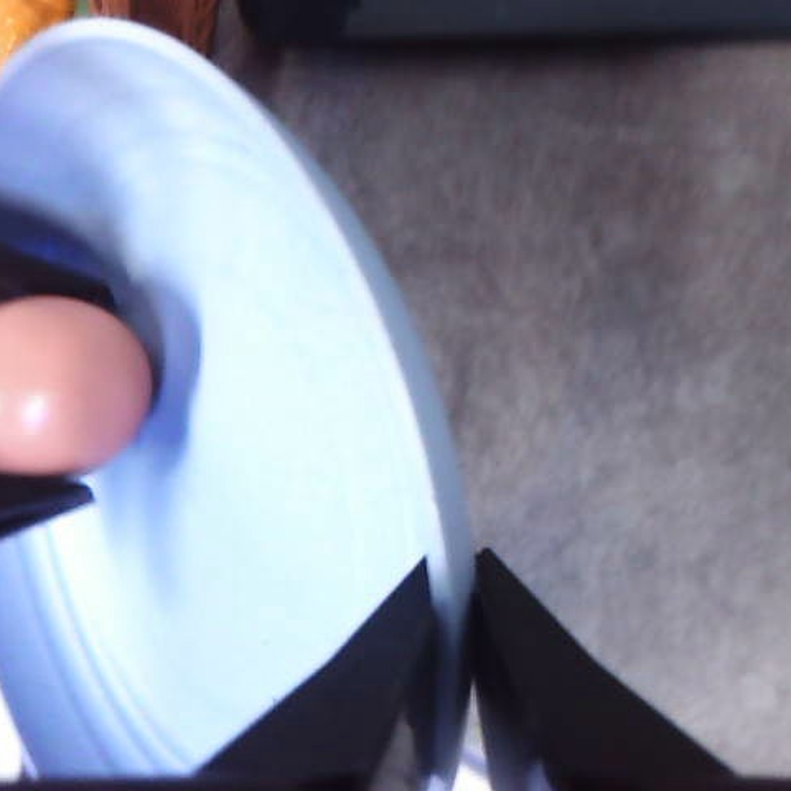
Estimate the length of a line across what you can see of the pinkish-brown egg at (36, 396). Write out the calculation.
Real size ≈ 3.9 cm
Edges: (36, 297), (36, 475)
Size in pixels = 475 − 297 = 178 px
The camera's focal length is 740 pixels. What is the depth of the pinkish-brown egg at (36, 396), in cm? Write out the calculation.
Distance from the camera = focal length × real size / size in pixels = 740 × 3.9 / 178 = 16.2 cm
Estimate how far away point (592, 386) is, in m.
0.21
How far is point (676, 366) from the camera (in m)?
0.20
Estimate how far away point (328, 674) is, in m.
0.08
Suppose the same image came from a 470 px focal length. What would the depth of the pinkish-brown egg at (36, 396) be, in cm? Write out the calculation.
Distance from the camera = focal length × real size / size in pixels = 470 × 3.9 / 178 = 10.3 cm
